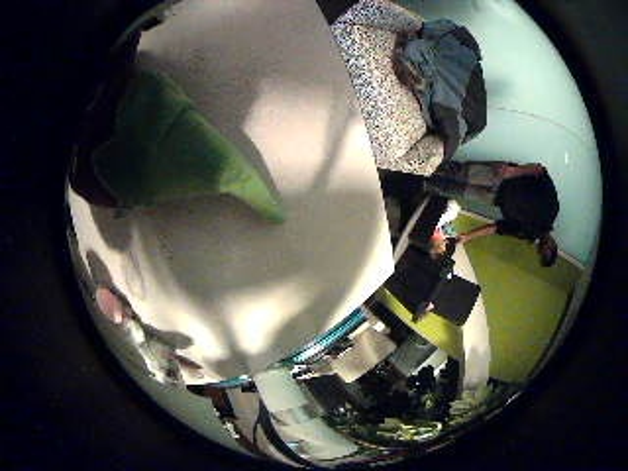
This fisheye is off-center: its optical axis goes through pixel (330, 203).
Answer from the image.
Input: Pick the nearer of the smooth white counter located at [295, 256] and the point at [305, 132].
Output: The point at [305, 132]
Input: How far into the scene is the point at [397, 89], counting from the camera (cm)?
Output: 53.9 cm
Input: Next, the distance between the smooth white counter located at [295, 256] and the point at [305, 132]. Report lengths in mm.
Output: 97 mm
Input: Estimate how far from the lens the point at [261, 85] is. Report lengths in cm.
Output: 7.1 cm
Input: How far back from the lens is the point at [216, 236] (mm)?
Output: 80 mm
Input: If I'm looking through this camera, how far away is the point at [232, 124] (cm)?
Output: 7.0 cm
